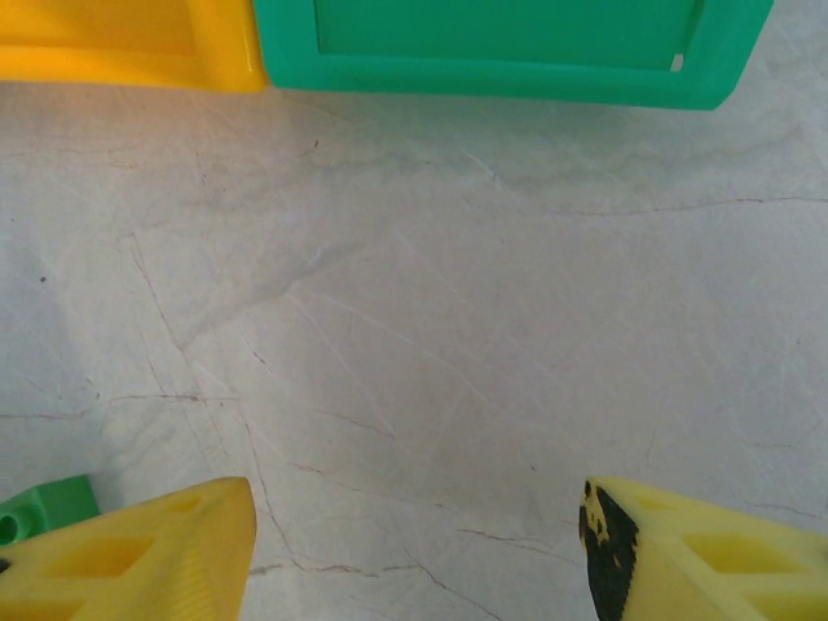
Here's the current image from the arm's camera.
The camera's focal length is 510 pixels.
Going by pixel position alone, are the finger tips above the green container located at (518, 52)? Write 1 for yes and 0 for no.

0

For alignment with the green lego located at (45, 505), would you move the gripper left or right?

left

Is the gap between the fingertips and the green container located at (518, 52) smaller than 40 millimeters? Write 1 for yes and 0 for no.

0

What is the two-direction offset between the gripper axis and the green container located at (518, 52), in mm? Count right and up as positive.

26, 75

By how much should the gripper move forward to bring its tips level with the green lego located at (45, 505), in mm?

33

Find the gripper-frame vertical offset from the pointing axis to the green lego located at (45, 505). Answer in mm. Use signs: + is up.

-37

